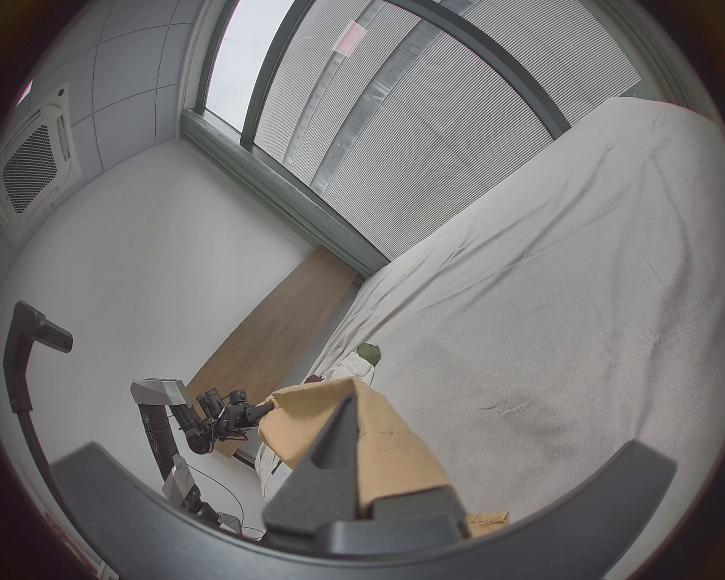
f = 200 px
1. If I'm looking through this camera, how far away is the spot at (488, 159) in meters? Leave out the unit.
0.80
2. Check if the spot at (333, 195) is closer to camera than the spot at (512, 178). Yes or no?
no
3. Say the depth of the spot at (362, 261). Answer in meters. Leave out the unit.
1.48
4. 0.4 metres — is the spot at (469, 145) closer than that to the camera? Yes or no?
no
5. If you measured straight from the spot at (333, 195) to the spot at (290, 169) with a ruler, what would you get in meters? Leave out the unit.
0.45
6. Quick one: depth of the spot at (290, 169) in meters? Leave out the unit.
1.36
7. Distance of the spot at (236, 254) from camera < 0.5 metres? Yes or no?
no
8. Estimate the real-world distance between the spot at (236, 254) and the spot at (488, 159). Answer in meters. Leave out the unit.
1.65
